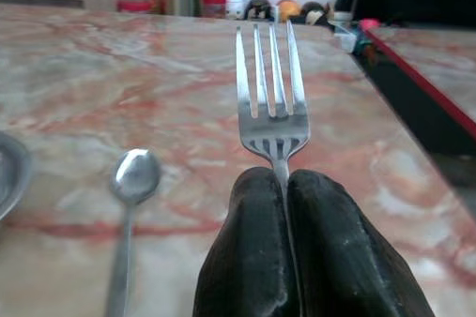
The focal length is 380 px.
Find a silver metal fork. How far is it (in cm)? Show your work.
Pixel: (274, 136)
Edge pixels: (238, 116), (306, 108)
Size in pixels = sqrt((306 - 238)**2 + (116 - 108)**2) = 68 px
Actual size ~ 2.4 cm
Distance from the camera = focal length * actual size / size in pixels = 380 * 2.4 / 68 = 13.4 cm
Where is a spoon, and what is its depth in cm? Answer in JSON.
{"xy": [136, 176], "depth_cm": 31.3}
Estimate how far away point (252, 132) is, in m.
0.126
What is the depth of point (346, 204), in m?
0.075
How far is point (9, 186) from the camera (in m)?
0.246
